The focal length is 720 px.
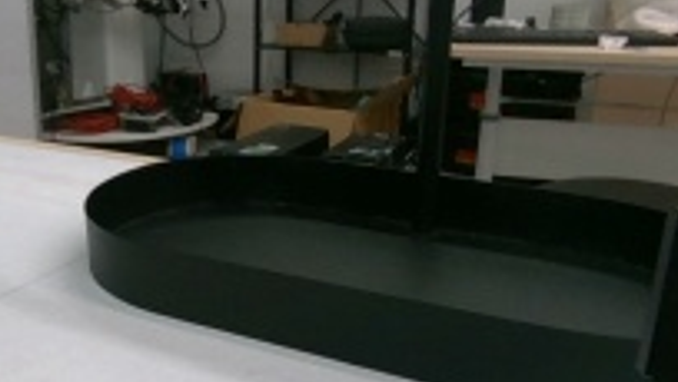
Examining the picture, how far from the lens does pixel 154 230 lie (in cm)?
37.8

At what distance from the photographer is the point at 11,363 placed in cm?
24.1

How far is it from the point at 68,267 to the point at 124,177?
0.07m

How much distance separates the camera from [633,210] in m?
0.40

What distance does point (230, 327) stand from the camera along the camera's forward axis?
0.28 meters

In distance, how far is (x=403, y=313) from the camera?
250 mm

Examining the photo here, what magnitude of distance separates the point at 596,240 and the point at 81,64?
117.04 inches

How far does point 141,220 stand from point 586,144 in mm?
1664

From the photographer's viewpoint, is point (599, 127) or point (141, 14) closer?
point (599, 127)

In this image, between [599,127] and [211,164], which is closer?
[211,164]

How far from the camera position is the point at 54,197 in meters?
0.43

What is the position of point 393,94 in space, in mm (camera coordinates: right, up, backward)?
(199, 376, -2910)

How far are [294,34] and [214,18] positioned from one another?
0.50 metres

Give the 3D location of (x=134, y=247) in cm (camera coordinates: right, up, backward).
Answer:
(-8.3, -2.3, -28.3)

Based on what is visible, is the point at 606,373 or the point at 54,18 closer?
the point at 606,373

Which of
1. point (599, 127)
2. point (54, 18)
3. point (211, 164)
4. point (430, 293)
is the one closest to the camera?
point (430, 293)

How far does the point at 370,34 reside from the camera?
305.7cm

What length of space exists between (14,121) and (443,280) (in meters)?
2.33

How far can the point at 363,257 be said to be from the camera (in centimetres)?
36.7

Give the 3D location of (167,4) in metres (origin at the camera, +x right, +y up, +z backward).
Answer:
(-0.710, 0.768, -2.919)

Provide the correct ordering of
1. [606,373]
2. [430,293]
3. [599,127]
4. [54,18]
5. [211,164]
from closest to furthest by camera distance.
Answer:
[606,373] < [430,293] < [211,164] < [599,127] < [54,18]

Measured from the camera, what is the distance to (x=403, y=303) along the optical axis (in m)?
0.25

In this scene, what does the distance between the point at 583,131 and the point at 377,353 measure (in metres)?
1.73
